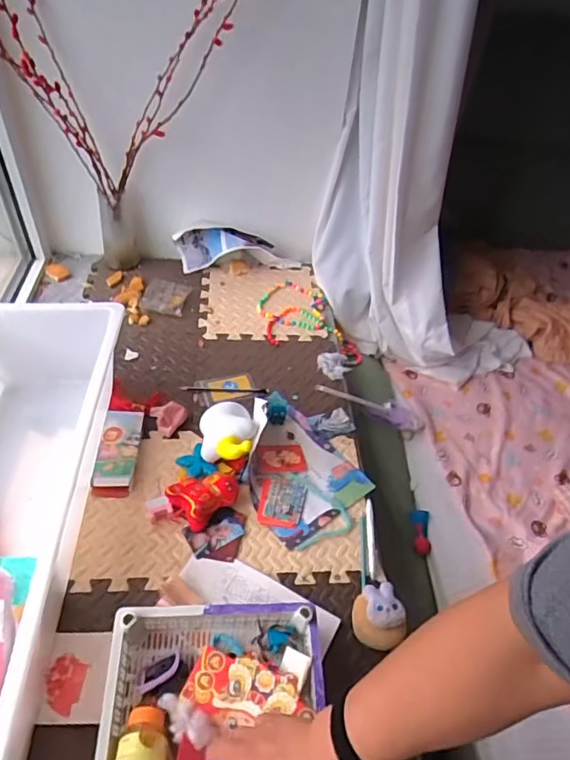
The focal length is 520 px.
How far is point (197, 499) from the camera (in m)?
0.850
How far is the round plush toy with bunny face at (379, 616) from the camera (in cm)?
76.6
